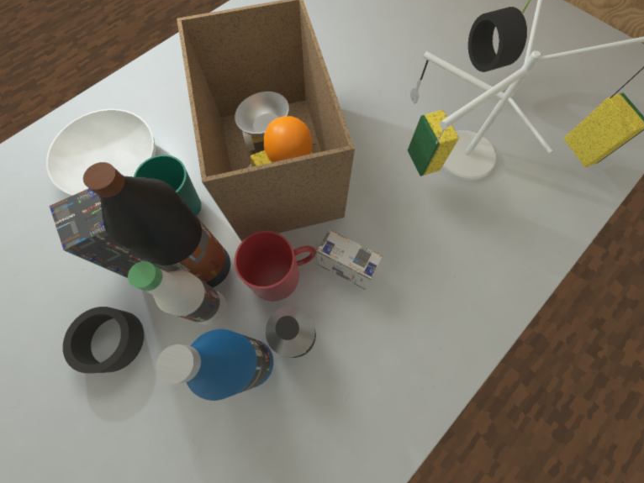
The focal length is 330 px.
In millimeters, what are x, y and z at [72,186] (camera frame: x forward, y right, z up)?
(628, -471, 103)

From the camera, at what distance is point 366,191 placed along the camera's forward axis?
2.161 ft

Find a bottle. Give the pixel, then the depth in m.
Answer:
(291, 332), 0.423 m

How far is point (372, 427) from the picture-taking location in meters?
0.517

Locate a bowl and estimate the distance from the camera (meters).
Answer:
(260, 112), 0.629 meters

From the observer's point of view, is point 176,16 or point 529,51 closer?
point 529,51

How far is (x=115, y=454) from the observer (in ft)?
1.656

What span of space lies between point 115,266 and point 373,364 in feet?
1.417

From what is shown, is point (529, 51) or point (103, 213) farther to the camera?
point (529, 51)

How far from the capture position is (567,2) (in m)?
0.845

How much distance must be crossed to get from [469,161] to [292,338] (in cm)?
50.1

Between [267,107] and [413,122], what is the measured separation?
12.34 inches

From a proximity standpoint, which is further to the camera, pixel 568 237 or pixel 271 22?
pixel 568 237

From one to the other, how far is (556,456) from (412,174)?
1.113 m

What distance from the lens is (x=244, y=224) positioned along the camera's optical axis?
21.95 inches

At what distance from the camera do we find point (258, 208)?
51.8cm

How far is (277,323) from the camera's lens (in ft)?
1.401

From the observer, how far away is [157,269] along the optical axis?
37.3cm

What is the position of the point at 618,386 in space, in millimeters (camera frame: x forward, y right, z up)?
(1164, 1044, -512)
